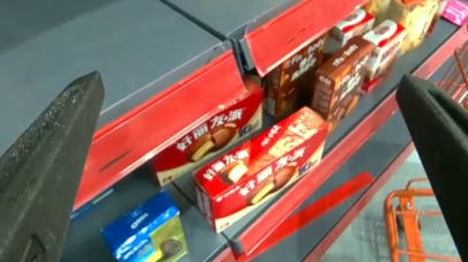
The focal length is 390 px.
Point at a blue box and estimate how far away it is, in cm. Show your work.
Location: (145, 236)
Opposite edges: (117, 260), (179, 222)
Span in the image = √((179 − 117)² + (260 − 222)²) = 73 px
True span ≈ 9.0 cm
Depth = focal length × true span / span in the image = 390 × 9.0 / 73 = 48.1 cm
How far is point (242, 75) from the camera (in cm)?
31.8
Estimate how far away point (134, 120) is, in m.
0.26
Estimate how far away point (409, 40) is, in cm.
83.0
